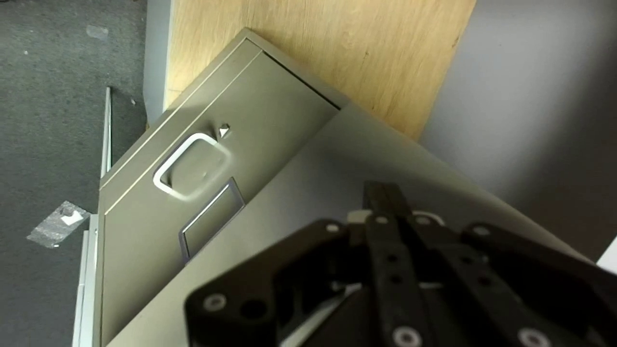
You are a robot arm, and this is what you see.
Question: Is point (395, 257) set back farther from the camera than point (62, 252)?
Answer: no

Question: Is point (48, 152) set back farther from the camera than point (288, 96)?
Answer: yes

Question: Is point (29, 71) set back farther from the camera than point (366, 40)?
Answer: yes

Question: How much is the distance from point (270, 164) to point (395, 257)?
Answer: 0.262 m

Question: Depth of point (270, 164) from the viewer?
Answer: 0.349 m

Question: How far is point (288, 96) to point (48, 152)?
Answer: 1.331 m

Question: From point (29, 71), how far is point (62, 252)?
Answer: 0.774 m

